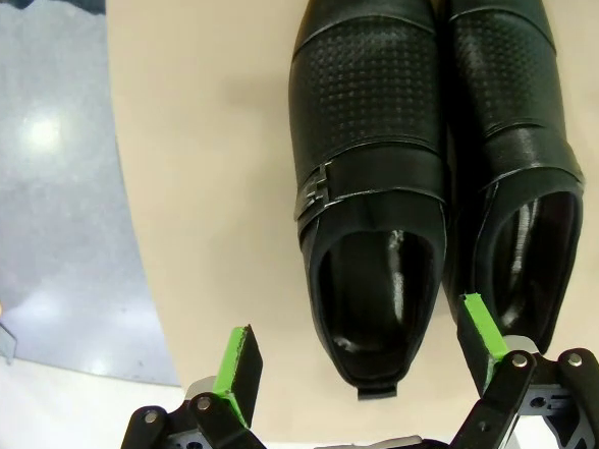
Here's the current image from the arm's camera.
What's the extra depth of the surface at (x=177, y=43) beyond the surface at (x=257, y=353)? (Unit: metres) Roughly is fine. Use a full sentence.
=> From the viewpoint, the surface at (x=177, y=43) is farther than the surface at (x=257, y=353) by approximately 0.09 metres.
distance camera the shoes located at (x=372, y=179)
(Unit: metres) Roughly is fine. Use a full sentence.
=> The shoes located at (x=372, y=179) lies at roughly 0.16 metres from the camera.
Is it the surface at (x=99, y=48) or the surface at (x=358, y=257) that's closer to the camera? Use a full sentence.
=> Of the surface at (x=99, y=48) and the surface at (x=358, y=257), the one in front from the camera's view is the surface at (x=358, y=257).
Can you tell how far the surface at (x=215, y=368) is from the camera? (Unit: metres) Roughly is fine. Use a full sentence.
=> Seen from the camera, the surface at (x=215, y=368) lies at a depth of 0.32 metres.
